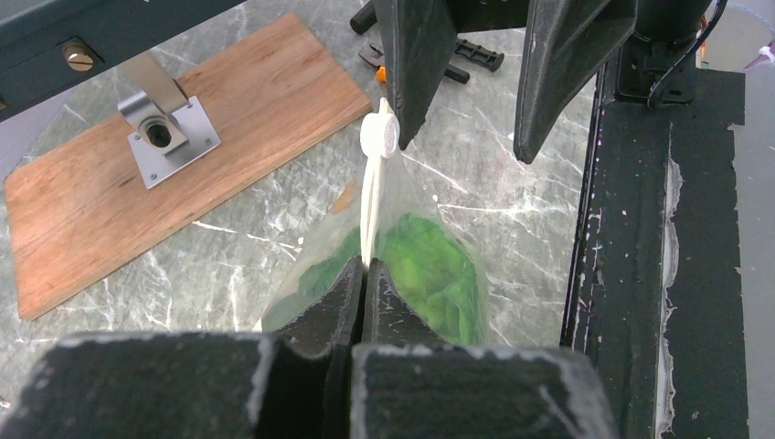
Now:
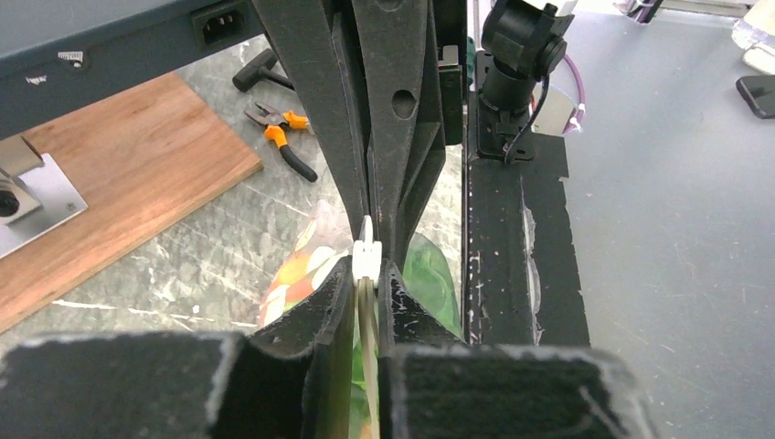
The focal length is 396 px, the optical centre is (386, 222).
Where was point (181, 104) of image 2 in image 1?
[302, 49]
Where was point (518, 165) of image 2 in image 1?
[669, 110]
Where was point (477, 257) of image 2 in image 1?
[598, 215]
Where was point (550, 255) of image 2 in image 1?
[699, 220]
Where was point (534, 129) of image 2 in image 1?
[700, 64]
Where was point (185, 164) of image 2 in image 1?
[301, 105]
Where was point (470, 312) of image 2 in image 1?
[581, 275]
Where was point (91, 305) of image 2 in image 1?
[219, 227]
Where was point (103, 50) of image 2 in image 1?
out of view
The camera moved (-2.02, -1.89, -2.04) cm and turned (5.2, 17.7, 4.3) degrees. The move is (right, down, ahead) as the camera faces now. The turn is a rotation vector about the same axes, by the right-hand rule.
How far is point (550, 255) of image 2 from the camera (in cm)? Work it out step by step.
Match in image 1: (699, 220)
Lens distortion: small
Corrected for the turn = (699, 220) rotated by (-5.2, -17.7, -4.3) degrees = (536, 238)
Disparity in y = 238 - 255 = -17 px
Pixels from centre = 238 - 222 = 16 px
Depth = (focal length * move down - pixels from centre * move ahead) / disparity = (396 * (-1.89) - 16 * (-2.04)) / (-17) = (-748.44 - (-32.64)) / (-17) = -715.8 / (-17) = 42.1 cm
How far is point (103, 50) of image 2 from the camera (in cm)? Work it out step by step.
Match in image 1: out of view, so can't triangulate
Depth by eye ≈ 17.8 cm
